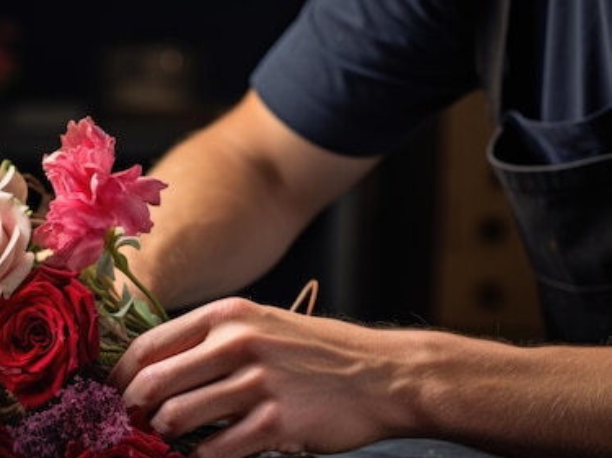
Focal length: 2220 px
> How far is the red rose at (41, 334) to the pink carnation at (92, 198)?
0.075 m
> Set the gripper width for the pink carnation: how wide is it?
0.073 m
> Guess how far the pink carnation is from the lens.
1.136 m
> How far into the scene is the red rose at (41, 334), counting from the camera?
1.130 m
